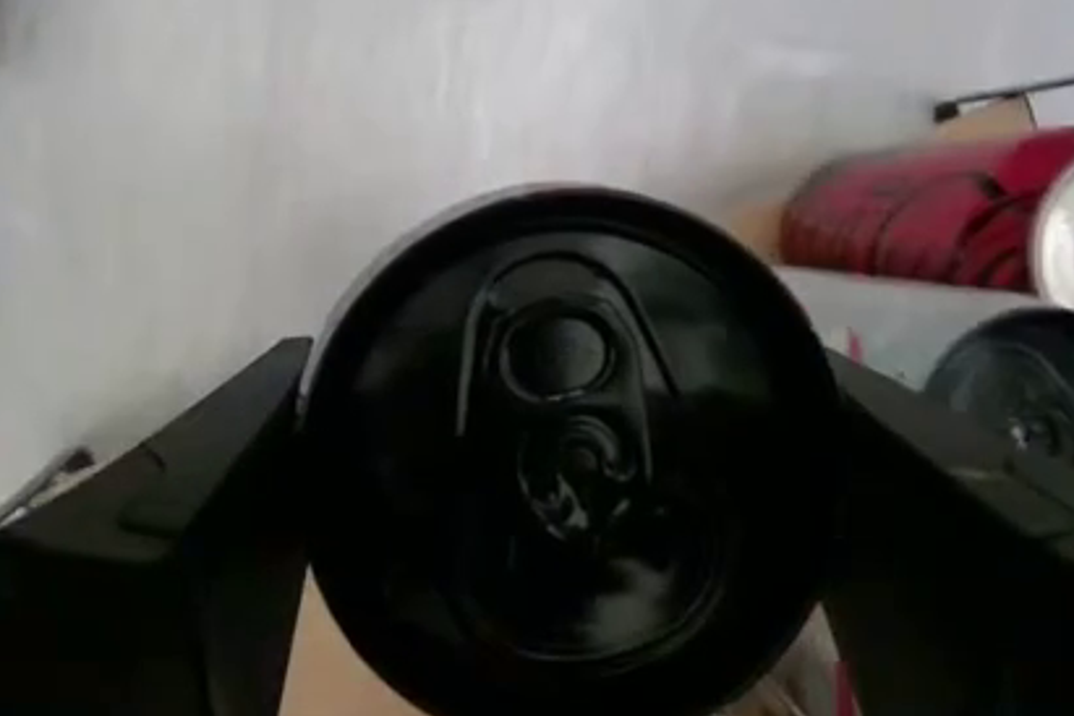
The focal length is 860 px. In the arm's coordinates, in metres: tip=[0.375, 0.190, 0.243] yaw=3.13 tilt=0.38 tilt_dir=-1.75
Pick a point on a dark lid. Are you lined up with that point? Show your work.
Dark lid: at (570, 427)
Going straight down, the gripper lands at: (551, 399)
Offset right in the image ~ -0.001 m
Offset up in the image ~ 0.000 m
Image right, in the arm's axes = (cos(yaw), sin(yaw)) = (cos(3.13), sin(3.13)) = (-1.000, 0.012)
Image up, in the arm's axes = (-sin(yaw), cos(yaw)) = (-0.012, -1.000)
Move = offset right * image right + offset up * image up = -0.001 * (-1.000, 0.012) + 0.000 * (-0.012, -1.000) = (0.001, 0.000) m
Target = tip + move = (0.375, 0.190) + (0.001, 0.000) = (0.376, 0.190) m
Length of the move = sqrt(0.001**2 + 0.000**2) = 0.001 m
Lined up (within 0.02 m)? 0.001 < 0.02, so yes
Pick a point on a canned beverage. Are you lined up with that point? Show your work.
Canned beverage: at (1070, 215)
Going straight down, the gripper lands at: (551, 399)
Offset right in the image ~ 0.143 m
Offset up in the image ~ 0.030 m
Image right, in the arm's axes = (cos(yaw), sin(yaw)) = (cos(3.13), sin(3.13)) = (-1.000, 0.012)
Image up, in the arm's axes = (-sin(yaw), cos(yaw)) = (-0.012, -1.000)
Move = offset right * image right + offset up * image up = 0.143 * (-1.000, 0.012) + 0.030 * (-0.012, -1.000) = (-0.143, -0.028) m
Target = tip + move = (0.375, 0.190) + (-0.143, -0.028) = (0.232, 0.162) m
Length of the move = sqrt((-0.143)**2 + (-0.028)**2) = 0.146 m
Lined up (within 0.02 m)? 0.146 >= 0.02, so no
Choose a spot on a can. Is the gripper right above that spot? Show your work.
Can: at (1012, 359)
Going straight down, the gripper lands at: (551, 399)
Offset right in the image ~ 0.104 m
Offset up in the image ~ -0.002 m
Image right, in the arm's axes = (cos(yaw), sin(yaw)) = (cos(3.13), sin(3.13)) = (-1.000, 0.012)
Image up, in the arm's axes = (-sin(yaw), cos(yaw)) = (-0.012, -1.000)
Move = offset right * image right + offset up * image up = 0.104 * (-1.000, 0.012) + (-0.002) * (-0.012, -1.000) = (-0.104, 0.003) m
Target = tip + move = (0.375, 0.190) + (-0.104, 0.003) = (0.271, 0.193) m
Length of the move = sqrt((-0.104)**2 + 0.003**2) = 0.104 m
Lined up (within 0.02 m)? 0.104 >= 0.02, so no
